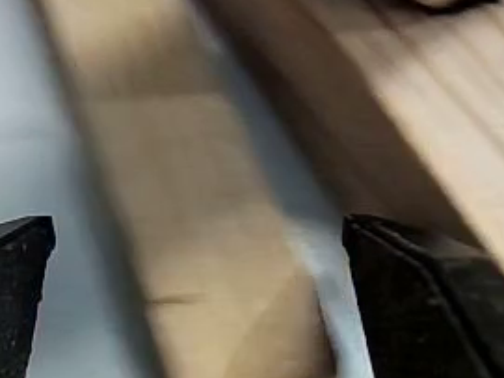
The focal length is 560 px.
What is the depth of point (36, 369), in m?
0.09
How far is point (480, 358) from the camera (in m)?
0.06
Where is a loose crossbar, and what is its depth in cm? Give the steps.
Location: (129, 82)
Edges: (80, 138), (229, 87)
Size in pixels = √((229 − 80)² + (138 − 87)²) = 157 px
Physical size ≈ 3.2 cm
Distance = focal length × physical size ÷ size in pixels = 560 × 3.2 ÷ 157 = 11.4 cm
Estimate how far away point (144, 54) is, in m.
0.12
